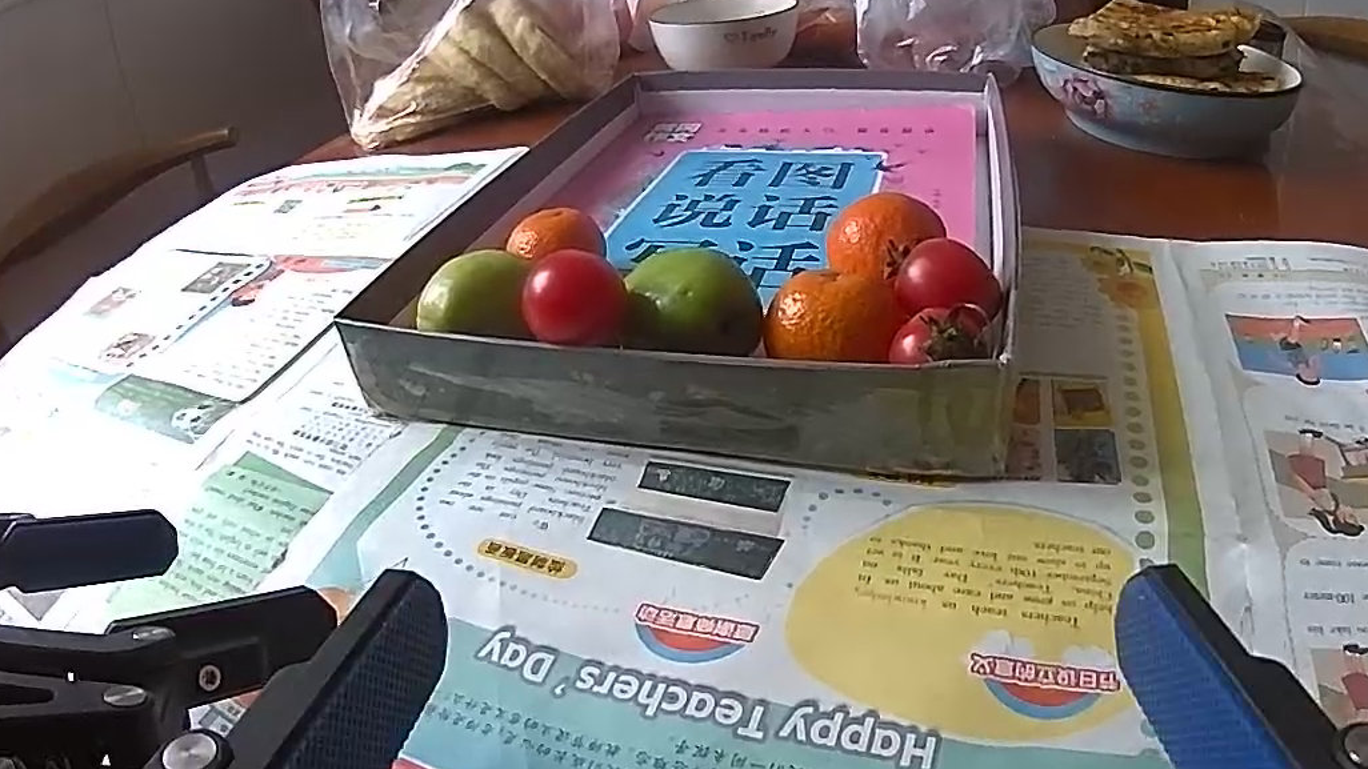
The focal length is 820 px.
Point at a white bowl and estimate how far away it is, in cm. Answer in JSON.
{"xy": [702, 33], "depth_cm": 55.2}
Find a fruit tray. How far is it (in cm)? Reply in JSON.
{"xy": [931, 136], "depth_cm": 44.7}
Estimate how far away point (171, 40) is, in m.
0.92
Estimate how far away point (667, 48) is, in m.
0.57
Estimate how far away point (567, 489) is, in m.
0.24
